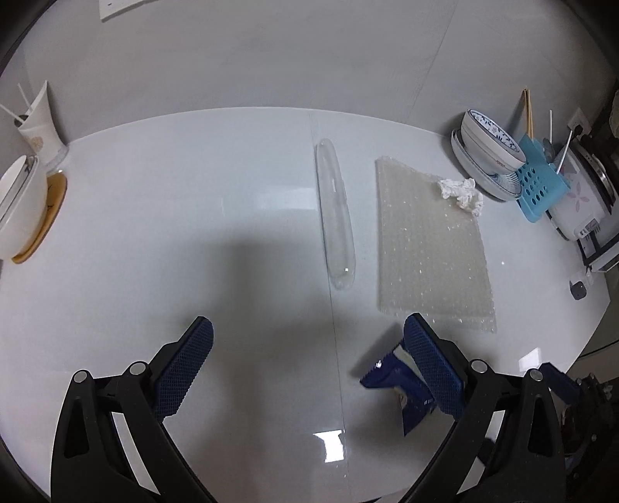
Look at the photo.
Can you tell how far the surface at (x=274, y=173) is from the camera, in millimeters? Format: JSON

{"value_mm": 278}

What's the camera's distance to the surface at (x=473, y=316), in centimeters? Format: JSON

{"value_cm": 22.6}

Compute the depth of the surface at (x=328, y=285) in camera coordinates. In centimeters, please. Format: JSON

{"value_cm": 22.2}

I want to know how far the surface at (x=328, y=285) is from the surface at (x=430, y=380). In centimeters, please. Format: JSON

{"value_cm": 15.1}

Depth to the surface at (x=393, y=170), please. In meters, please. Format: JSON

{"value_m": 0.314}

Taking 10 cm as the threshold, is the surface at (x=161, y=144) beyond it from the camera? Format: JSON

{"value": true}

